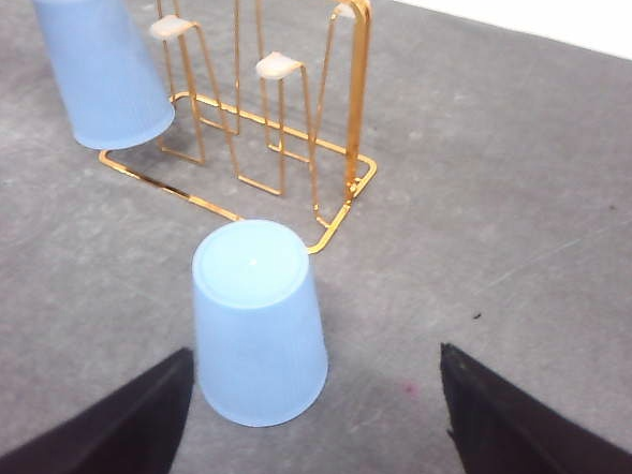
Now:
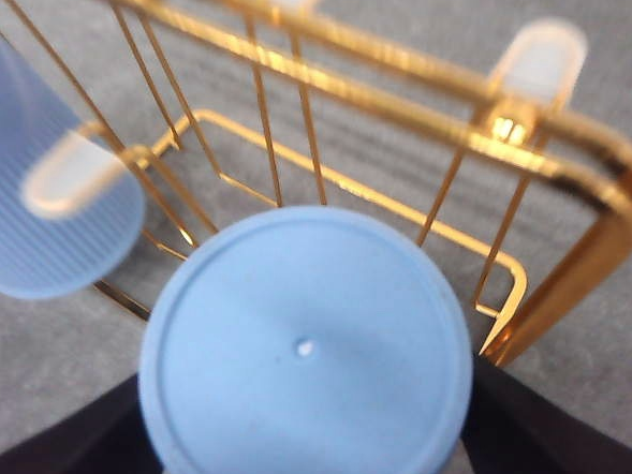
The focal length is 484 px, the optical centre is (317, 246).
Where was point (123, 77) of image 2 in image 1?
hidden
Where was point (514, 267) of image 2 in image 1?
[370, 162]
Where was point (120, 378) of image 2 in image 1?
[140, 210]
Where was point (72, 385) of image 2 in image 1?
[108, 213]
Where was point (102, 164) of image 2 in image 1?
[182, 26]
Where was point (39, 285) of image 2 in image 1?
[104, 137]
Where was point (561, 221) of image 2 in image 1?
[396, 144]
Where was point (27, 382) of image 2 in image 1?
[77, 213]
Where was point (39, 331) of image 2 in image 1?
[84, 191]
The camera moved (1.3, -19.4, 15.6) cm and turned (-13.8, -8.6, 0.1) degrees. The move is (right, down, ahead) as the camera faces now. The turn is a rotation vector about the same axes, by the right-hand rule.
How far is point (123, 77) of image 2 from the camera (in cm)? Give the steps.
Match in image 1: hidden, so can't triangulate
Depth ~ 34.3 cm
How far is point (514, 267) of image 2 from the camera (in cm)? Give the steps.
Match in image 1: (370, 162)
Lens distortion: small
Without the rotation = (370, 162) rotated by (13.8, 8.6, -0.1) degrees = (453, 29)
Disparity in y = 29 - 267 = -238 px
Pixels from centre = 29 - 246 = -217 px
Depth = (focal length * move down - pixels from centre * move ahead) / disparity = (484 * (-19.4) - (-217) * 15.6) / (-238) = (-9389.6 - (-3385.2)) / (-238) = -6004.4 / (-238) = 25.2 cm
